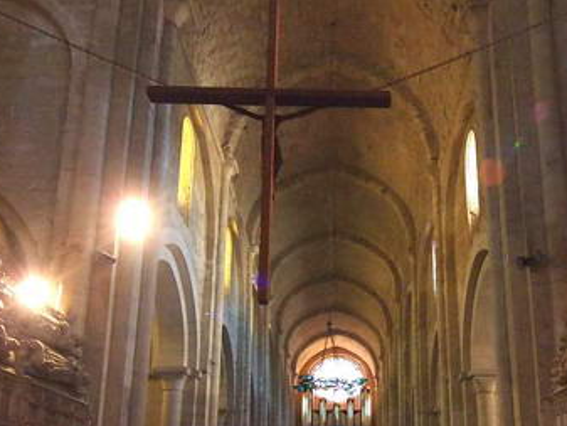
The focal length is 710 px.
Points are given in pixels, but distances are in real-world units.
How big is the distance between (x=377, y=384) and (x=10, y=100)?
32.8 meters

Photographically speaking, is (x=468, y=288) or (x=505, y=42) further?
(x=468, y=288)

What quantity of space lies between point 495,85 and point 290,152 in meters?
10.1

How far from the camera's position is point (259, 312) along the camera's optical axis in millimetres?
26818

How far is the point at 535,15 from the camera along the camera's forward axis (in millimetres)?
12145

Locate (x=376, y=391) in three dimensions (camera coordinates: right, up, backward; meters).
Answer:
(5.66, -10.84, -42.02)

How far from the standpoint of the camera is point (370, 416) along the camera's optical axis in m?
42.0

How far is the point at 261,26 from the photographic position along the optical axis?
1719 centimetres

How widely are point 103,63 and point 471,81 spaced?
6594 mm

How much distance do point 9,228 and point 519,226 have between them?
797cm

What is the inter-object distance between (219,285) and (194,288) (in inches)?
104

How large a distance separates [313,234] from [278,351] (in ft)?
23.3

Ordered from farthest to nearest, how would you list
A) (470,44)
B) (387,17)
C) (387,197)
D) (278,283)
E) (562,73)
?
(278,283) → (387,197) → (387,17) → (470,44) → (562,73)

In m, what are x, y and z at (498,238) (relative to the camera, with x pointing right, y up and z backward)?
(3.64, -0.43, -11.71)

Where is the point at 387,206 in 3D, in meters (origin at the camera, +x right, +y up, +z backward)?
(3.64, 0.20, -24.45)

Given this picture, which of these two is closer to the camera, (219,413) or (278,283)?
(219,413)

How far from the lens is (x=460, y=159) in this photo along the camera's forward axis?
16.1m

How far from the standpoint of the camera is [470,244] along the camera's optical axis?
1516cm

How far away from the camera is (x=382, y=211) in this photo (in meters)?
25.1

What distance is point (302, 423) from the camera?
1618 inches

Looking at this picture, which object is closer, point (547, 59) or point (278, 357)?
point (547, 59)

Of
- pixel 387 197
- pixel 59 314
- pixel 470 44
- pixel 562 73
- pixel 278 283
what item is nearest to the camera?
pixel 59 314

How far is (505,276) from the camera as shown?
36.9 feet
